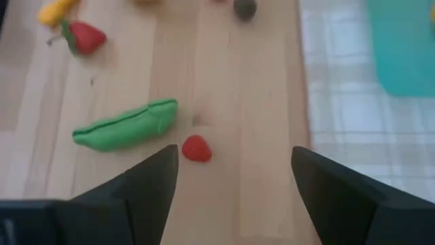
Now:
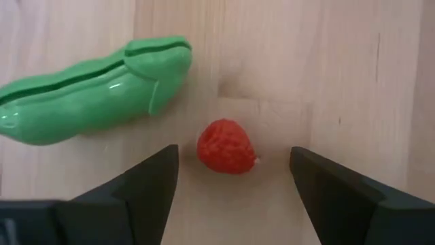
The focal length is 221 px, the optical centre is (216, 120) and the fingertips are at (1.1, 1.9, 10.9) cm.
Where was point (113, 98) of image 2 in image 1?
[141, 126]
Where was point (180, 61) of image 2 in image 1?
[172, 108]
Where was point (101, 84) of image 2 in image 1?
[137, 119]
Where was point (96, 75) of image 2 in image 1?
[135, 115]
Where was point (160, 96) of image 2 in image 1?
[163, 124]
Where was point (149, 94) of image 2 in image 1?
[158, 124]
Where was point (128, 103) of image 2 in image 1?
[148, 128]
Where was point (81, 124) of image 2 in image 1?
[126, 139]
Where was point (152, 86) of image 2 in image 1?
[159, 120]
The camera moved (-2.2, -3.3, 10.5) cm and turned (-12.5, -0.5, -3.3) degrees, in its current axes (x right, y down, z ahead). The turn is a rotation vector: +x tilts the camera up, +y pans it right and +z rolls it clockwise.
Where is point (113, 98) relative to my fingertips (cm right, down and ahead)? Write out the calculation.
In image 1: (141, 126)
Lens distortion: small
Corrected for the turn = (141, 126) rotated by (12.5, 0.5, 3.3) degrees = (143, 73)
Shift in x = 143 - 113 = 30 px
Pixels from centre = 143 - 216 = -73 px
Depth = (focal length * move right - pixels from centre * move ahead) / shift = (221 * (-2.2) - (-73) * 10.5) / 30 = (-486.2 - (-766.5)) / 30 = 280.3 / 30 = 9.3 cm
Right of the camera = (x - centre x) * depth / focal length = (113 - 216) * 9.3 / 221 = -4.3 cm
Down from the camera = (y - centre y) * depth / focal length = (98 - 120) * 9.3 / 221 = -0.9 cm
Offset = (right, down, depth) - fingertips = (-4.3, -0.9, 9.3) - (1.1, 1.9, 10.9) = (-5.4, -2.8, -1.6) cm
Is that point where the fingertips would close? no
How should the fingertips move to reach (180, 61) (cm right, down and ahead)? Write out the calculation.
In image 1: (172, 108)
Lens distortion: small
Corrected for the turn = (172, 108) rotated by (12.5, 0.5, 3.3) degrees = (175, 56)
Shift in x = 175 - 180 = -5 px, too small to triangulate
Estimated depth ≈ 9.2 cm
Right of the camera = (x - centre x) * depth / focal length = (180 - 216) * 9.2 / 221 = -1.5 cm
Down from the camera = (y - centre y) * depth / focal length = (61 - 120) * 9.2 / 221 = -2.5 cm
Offset = (right, down, depth) - fingertips = (-1.5, -2.5, 9.2) - (1.1, 1.9, 10.9) = (-2.6, -4.4, -1.7) cm
Is that point where the fingertips would close? no
